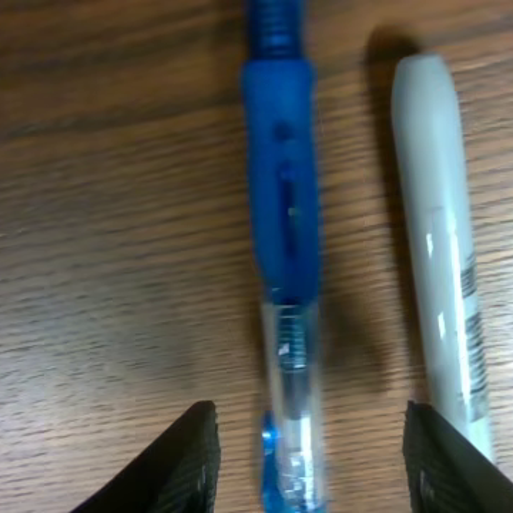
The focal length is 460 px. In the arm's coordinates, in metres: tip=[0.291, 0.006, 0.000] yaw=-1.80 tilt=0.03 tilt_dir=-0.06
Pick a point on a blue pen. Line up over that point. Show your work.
Blue pen: at (278, 70)
Going straight down, the gripper lands at: (312, 413)
Gap right in the image ≈ -0.005 m
Gap up in the image ≈ 0.068 m
Image right, in the arm's axes = (cos(yaw), sin(yaw)) = (cos(-1.80), sin(-1.80)) = (-0.227, -0.974)
Image up, in the arm's axes = (-sin(yaw), cos(yaw)) = (0.974, -0.227)
Move = gap right · image right + gap up · image up = -0.005 · (-0.227, -0.974) + 0.068 · (0.974, -0.227) = (0.067, -0.011) m
Target = tip + move = (0.291, 0.006) + (0.067, -0.011) = (0.358, -0.005) m
Length of the move = √(0.067² + (-0.011)²) = 0.068 m
Lined up before moving (within 0.02 m)? 0.068 ≥ 0.02, so no
